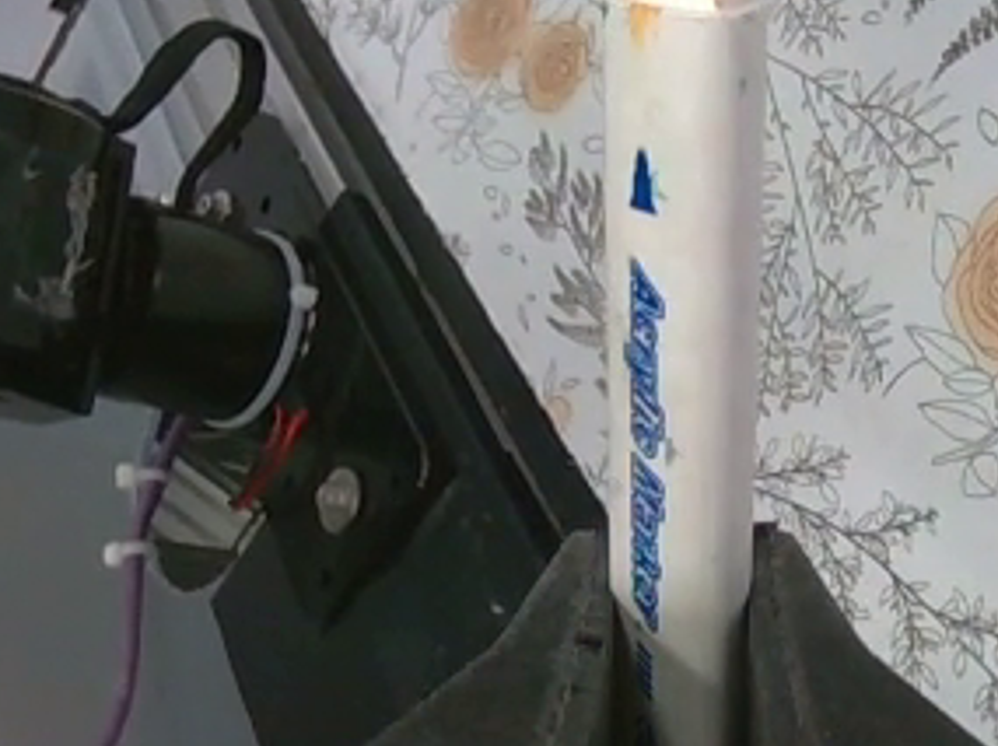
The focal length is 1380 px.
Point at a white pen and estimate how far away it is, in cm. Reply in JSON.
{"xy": [688, 92], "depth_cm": 10.0}
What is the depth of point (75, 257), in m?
0.363
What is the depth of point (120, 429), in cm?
52.8
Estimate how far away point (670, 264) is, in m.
0.106
